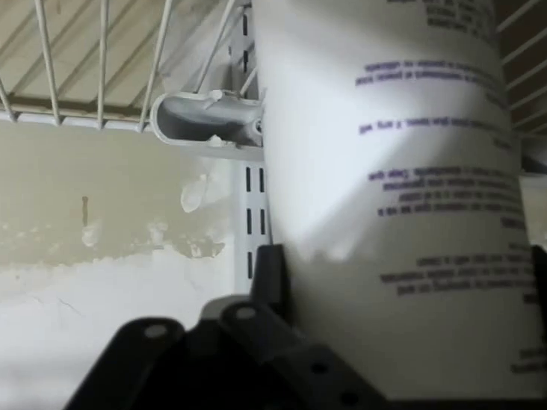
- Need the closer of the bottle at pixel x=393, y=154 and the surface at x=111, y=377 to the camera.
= surface at x=111, y=377
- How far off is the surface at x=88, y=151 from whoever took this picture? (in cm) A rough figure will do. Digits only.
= 39
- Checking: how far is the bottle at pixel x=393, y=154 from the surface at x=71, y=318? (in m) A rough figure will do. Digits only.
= 0.30
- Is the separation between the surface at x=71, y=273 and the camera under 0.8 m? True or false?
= True.
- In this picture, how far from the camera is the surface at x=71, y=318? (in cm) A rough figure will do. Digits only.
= 37
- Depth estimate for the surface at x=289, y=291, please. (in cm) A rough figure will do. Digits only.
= 15
